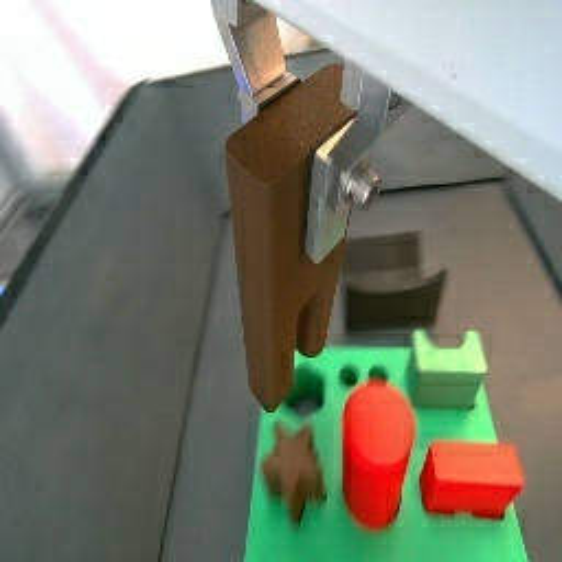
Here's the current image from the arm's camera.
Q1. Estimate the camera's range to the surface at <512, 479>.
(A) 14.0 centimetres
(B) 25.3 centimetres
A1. (B)

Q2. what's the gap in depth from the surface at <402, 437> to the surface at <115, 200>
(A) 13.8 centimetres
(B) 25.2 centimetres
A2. (B)

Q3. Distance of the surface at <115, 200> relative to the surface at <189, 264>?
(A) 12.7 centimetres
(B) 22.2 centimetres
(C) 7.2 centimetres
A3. (A)

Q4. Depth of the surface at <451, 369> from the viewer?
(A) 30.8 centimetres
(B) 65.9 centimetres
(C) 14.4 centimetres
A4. (A)

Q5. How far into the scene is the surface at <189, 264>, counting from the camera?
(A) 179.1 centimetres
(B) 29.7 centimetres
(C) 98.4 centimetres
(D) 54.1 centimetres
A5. (D)

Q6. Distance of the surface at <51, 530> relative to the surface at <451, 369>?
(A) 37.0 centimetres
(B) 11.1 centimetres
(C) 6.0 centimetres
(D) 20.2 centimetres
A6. (A)

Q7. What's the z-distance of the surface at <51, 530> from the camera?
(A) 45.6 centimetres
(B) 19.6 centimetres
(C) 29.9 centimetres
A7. (C)

